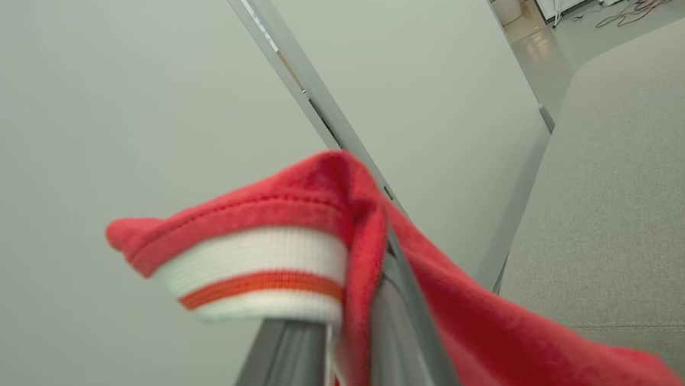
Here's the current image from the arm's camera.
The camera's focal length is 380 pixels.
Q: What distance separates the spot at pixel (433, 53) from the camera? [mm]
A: Approximately 1047 mm
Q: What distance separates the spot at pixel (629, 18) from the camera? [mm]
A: Approximately 2375 mm
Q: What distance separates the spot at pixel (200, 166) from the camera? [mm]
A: Approximately 560 mm
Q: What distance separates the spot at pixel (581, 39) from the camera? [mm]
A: Approximately 2661 mm
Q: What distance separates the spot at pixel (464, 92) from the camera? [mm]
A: Approximately 1115 mm
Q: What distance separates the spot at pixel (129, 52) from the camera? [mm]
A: Approximately 517 mm
